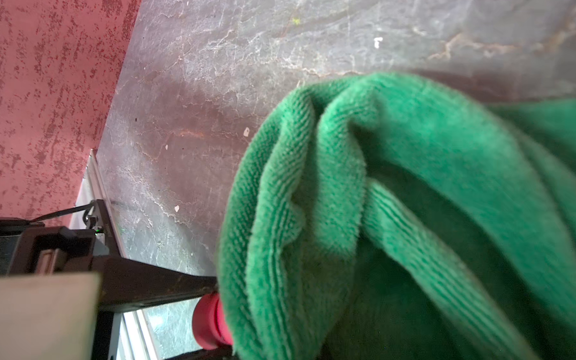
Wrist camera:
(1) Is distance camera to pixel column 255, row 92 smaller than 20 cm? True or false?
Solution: True.
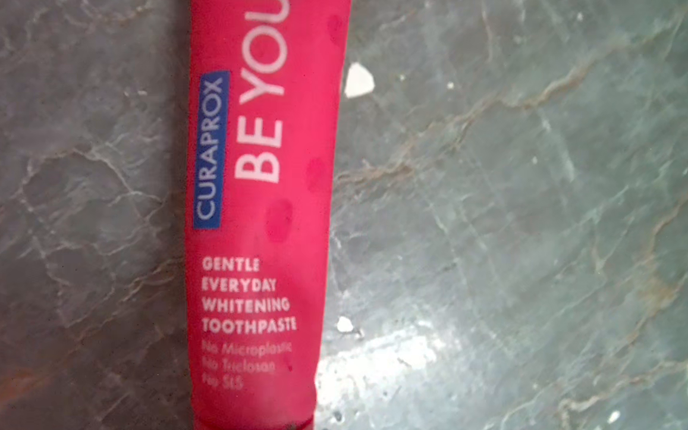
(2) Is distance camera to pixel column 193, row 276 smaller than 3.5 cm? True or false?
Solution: False.
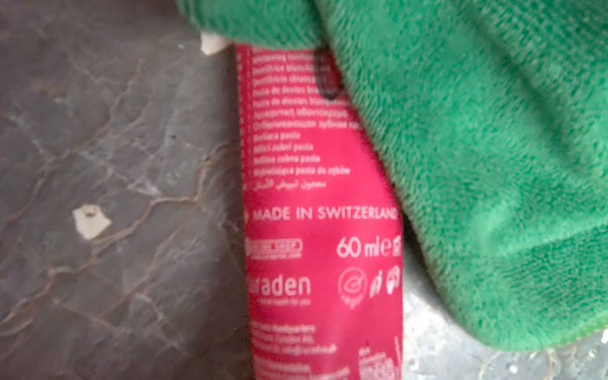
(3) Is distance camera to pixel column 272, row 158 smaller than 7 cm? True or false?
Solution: False.
